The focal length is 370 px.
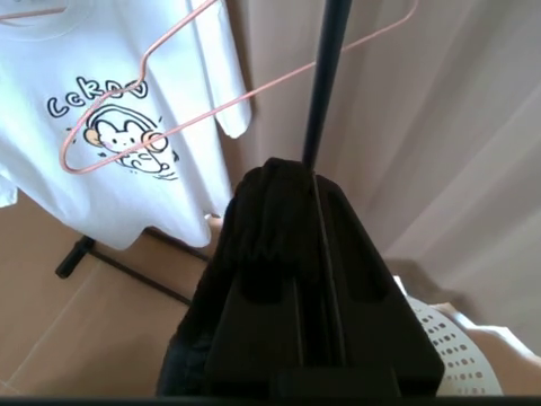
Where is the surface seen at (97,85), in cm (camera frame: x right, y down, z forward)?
(-27.1, -18.5, 57.6)

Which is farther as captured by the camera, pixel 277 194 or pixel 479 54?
pixel 479 54

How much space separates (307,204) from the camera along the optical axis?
103 millimetres

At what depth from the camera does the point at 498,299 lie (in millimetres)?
1011

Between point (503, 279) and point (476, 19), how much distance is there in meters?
0.695

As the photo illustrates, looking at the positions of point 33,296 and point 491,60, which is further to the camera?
point 33,296

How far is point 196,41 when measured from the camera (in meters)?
0.573

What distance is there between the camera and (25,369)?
1.138m

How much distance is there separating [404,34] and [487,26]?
0.346 feet

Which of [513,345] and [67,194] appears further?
[513,345]

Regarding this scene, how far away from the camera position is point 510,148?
603 mm

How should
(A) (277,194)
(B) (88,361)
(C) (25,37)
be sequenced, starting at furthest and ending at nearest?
(B) (88,361)
(C) (25,37)
(A) (277,194)

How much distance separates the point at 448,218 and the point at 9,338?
4.450ft

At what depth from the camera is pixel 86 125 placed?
25.65 inches

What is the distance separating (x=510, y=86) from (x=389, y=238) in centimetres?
55.4

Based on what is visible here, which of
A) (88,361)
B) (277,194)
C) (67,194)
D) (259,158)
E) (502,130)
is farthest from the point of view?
(88,361)

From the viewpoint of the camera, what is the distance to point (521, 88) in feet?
1.700

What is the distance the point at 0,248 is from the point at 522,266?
1.634 metres

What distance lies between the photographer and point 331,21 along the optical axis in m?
0.288

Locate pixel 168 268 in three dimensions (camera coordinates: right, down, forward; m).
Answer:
(-0.365, 0.237, 1.318)

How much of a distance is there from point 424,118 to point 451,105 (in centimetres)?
5.6

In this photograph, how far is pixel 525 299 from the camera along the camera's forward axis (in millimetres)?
953

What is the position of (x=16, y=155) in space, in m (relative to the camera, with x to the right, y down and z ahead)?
(-0.417, -0.078, 0.601)
